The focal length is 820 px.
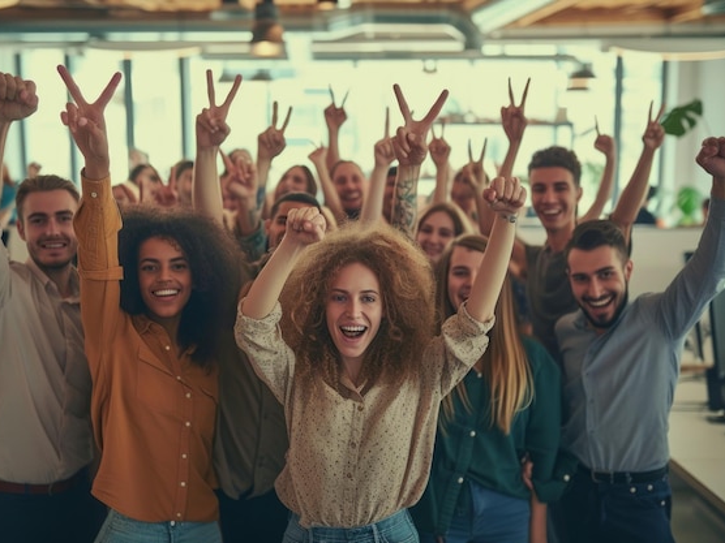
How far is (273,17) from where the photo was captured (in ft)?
18.9

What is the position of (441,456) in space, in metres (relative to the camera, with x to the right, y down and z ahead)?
(0.20, 0.46, 2.05)

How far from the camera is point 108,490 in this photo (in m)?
1.86

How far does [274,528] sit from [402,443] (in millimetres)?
589

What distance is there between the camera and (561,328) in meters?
2.47

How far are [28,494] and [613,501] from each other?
1.51 metres

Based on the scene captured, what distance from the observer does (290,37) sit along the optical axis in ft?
30.0

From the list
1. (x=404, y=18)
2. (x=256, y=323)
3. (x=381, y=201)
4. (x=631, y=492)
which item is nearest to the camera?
(x=256, y=323)

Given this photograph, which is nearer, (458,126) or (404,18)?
(404,18)

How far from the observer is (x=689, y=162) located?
10489mm

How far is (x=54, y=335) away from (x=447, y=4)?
713 centimetres

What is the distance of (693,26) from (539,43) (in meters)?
1.80

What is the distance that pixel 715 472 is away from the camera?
252cm

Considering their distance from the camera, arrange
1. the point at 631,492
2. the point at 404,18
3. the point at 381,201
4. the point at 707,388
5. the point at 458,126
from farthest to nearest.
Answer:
the point at 458,126
the point at 404,18
the point at 707,388
the point at 381,201
the point at 631,492

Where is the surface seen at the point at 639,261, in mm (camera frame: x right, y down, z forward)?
(1341, -51, 4014)

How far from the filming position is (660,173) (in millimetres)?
10821

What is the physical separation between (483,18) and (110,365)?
6.99 meters

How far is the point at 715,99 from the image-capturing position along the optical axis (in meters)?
10.1

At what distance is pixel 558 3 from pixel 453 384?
730 centimetres

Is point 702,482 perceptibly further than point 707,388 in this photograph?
No

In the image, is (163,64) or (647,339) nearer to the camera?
(647,339)

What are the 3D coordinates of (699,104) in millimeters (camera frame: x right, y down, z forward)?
(1475, -730, 3633)

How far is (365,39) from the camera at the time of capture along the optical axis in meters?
9.60
